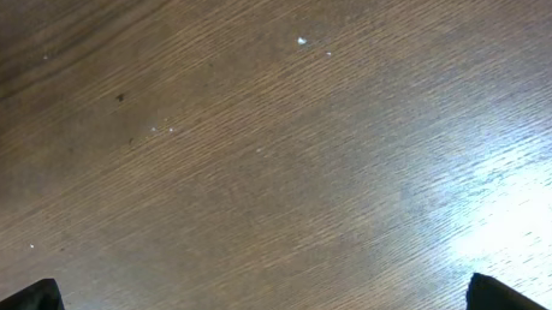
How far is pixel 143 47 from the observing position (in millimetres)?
245

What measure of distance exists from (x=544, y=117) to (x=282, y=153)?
166mm

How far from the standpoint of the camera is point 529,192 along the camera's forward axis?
0.862 ft

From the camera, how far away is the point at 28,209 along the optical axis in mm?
259

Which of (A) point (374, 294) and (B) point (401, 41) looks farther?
(A) point (374, 294)

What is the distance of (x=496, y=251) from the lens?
268mm

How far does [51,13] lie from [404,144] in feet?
0.80

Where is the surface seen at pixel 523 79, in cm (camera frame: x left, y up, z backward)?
(-15.4, 4.7, -25.2)

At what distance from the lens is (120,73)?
24.7 centimetres

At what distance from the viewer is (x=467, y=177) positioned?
0.855ft

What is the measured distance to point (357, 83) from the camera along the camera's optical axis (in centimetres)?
25.1

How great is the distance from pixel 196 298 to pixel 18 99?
182 mm

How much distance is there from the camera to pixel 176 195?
0.851 ft

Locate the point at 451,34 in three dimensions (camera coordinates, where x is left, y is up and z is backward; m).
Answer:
(-0.108, 0.074, -0.247)

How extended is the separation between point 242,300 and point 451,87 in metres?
0.20

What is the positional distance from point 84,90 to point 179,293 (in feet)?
0.50

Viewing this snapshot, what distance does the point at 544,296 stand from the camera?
27.3cm

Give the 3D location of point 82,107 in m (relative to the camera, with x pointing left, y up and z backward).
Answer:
(0.128, 0.031, -0.250)

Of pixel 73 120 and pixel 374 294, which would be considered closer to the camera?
pixel 73 120
